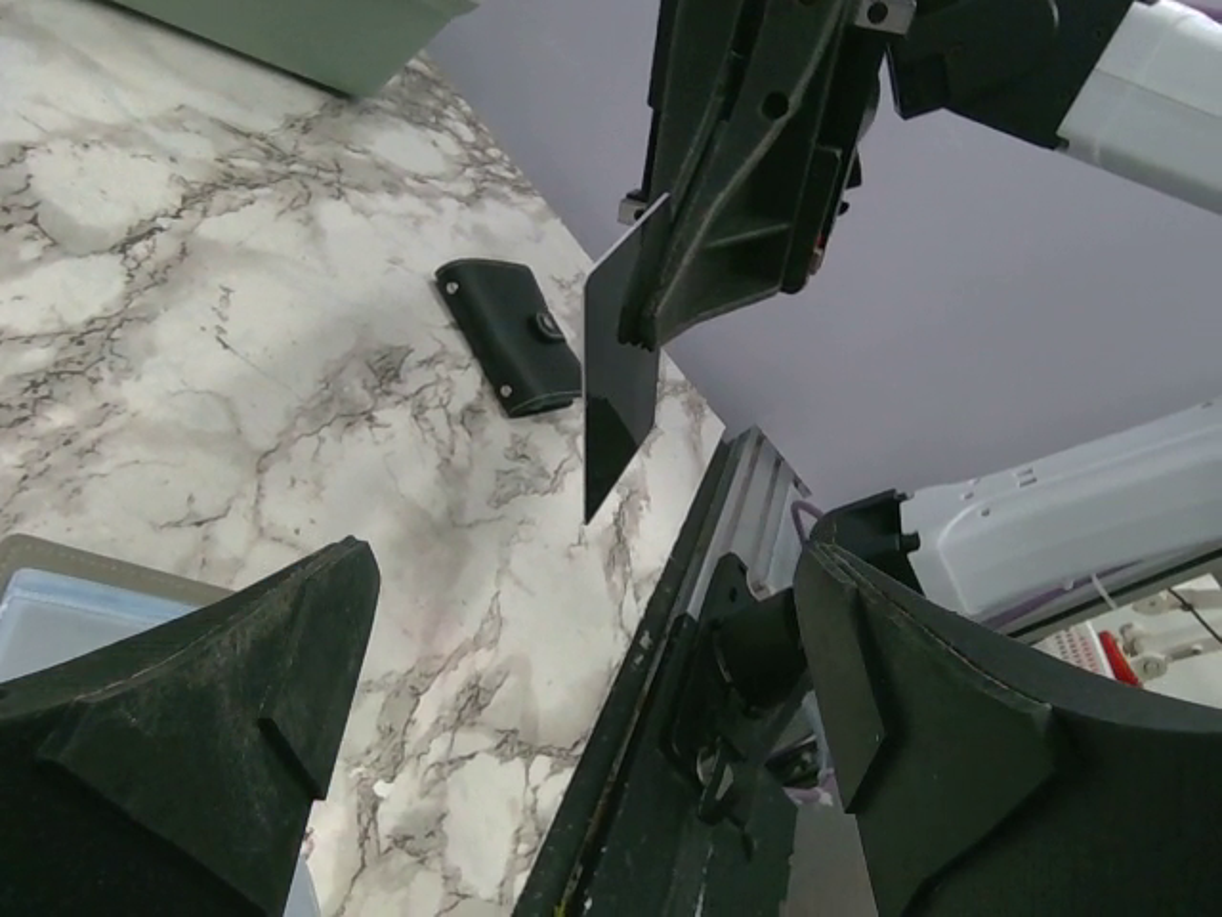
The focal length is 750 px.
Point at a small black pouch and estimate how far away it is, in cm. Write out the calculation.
Pixel: (493, 297)
Endpoints: (473, 260), (555, 409)
Span in pixels = sqrt((555 - 473)^2 + (409 - 260)^2) = 170 px
Actual span ≈ 10.7 cm
Depth = focal length * actual span / span in pixels = 750 * 10.7 / 170 = 47.2 cm
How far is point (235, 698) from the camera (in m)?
0.098
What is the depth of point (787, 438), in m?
0.731
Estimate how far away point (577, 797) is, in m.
0.347
